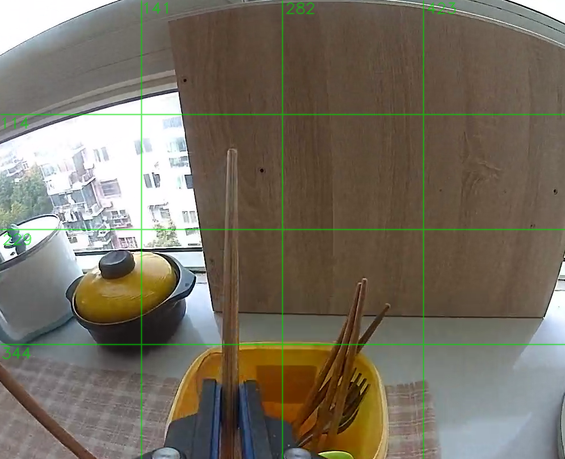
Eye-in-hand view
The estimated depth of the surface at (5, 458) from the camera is 256 millimetres.
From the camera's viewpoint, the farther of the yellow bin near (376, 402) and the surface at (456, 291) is the surface at (456, 291).
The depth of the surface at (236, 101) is 391 millimetres.
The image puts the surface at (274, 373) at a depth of 268 millimetres.
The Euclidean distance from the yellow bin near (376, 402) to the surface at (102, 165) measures 573 millimetres.
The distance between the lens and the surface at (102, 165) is 562 millimetres.
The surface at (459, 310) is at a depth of 466 millimetres.
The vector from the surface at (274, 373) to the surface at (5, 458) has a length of 366 millimetres.
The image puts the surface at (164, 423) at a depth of 330 millimetres.
